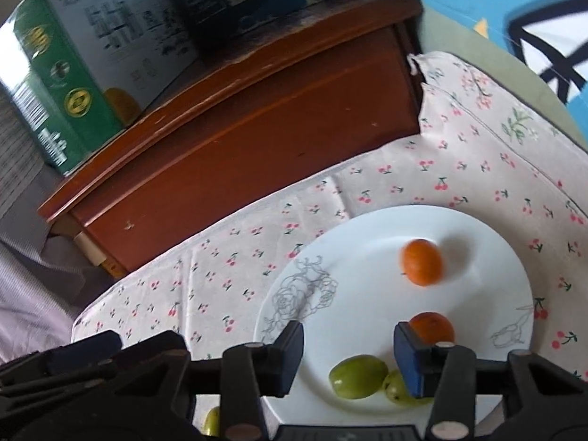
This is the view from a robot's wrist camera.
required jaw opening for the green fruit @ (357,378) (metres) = 0.036
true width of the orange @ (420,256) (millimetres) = 29
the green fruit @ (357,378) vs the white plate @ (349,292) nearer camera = green fruit
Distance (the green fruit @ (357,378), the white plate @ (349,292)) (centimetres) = 8.6
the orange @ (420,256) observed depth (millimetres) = 241
